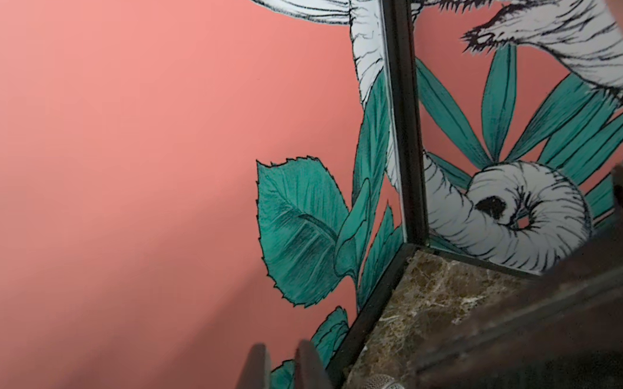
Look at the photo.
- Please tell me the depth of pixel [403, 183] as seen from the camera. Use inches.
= 26
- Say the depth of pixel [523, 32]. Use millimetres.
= 486
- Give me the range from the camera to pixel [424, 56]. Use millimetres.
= 568
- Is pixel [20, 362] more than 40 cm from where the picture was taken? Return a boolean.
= false
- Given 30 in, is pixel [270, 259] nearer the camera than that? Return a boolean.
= true
